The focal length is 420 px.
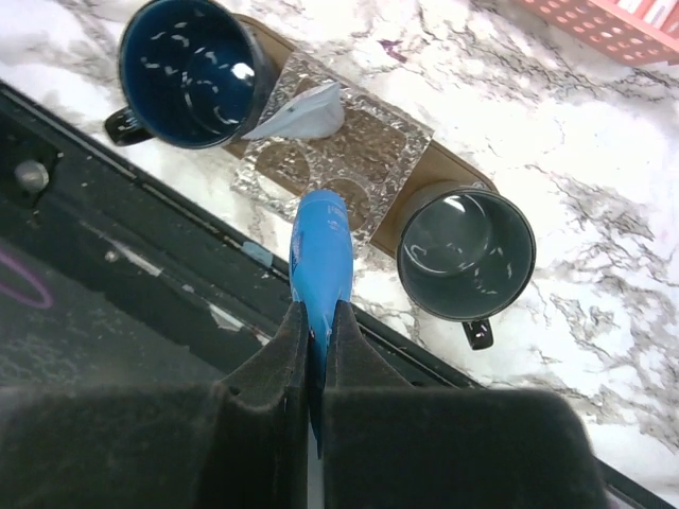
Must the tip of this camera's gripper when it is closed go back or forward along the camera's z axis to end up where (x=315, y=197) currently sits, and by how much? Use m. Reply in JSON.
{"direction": "forward", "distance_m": 0.063}

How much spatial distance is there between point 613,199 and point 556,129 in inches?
3.26

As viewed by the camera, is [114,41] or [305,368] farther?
[114,41]

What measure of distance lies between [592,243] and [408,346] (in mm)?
196

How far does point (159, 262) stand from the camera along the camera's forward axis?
411 millimetres

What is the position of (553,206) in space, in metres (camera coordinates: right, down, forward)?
(0.189, -0.046, 0.371)

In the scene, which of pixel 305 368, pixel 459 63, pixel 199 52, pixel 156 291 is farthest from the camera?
pixel 156 291

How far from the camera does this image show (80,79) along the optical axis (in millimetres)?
367

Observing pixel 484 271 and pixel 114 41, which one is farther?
pixel 114 41

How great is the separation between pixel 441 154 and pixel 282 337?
0.272 m

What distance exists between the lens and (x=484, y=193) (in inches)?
10.26

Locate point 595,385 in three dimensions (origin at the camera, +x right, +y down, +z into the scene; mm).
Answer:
(257, 130, 418)

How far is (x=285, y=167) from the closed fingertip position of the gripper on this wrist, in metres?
0.150

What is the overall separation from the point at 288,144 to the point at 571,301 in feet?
1.004

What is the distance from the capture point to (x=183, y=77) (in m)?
0.318

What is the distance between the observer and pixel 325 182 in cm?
27.3

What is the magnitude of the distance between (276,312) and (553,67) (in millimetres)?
330

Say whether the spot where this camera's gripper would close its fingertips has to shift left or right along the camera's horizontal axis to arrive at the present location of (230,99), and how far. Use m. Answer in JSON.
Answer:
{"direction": "left", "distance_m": 0.083}

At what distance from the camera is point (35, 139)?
381mm

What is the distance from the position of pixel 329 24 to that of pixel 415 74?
0.082 metres

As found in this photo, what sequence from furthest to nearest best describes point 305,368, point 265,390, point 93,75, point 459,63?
point 93,75 > point 459,63 > point 305,368 > point 265,390

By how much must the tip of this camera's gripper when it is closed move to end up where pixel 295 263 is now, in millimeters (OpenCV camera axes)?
(-13, -17, 13)

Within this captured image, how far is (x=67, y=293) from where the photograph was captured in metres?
0.426

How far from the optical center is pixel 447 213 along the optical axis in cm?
34.3

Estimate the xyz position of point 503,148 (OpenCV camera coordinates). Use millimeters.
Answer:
(139, -94, 359)

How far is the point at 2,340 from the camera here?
0.448m
